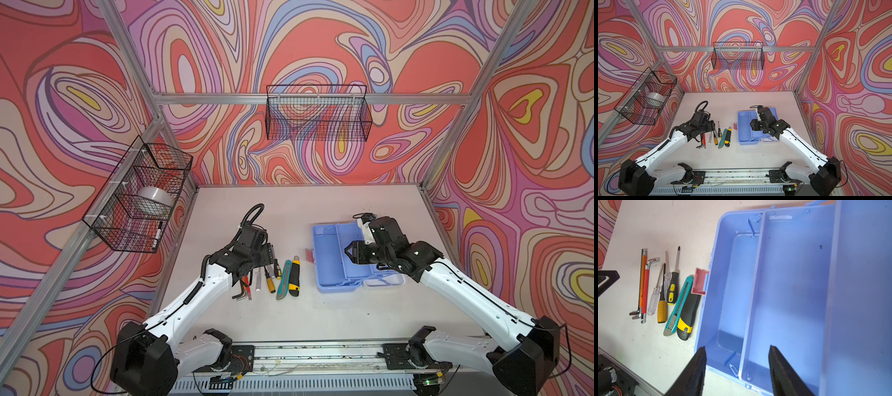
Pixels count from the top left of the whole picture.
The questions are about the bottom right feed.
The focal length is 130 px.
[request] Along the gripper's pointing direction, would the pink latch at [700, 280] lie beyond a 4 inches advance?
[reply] yes
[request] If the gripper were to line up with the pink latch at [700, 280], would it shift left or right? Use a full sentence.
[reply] To reach the pink latch at [700, 280], the hand has to go left.
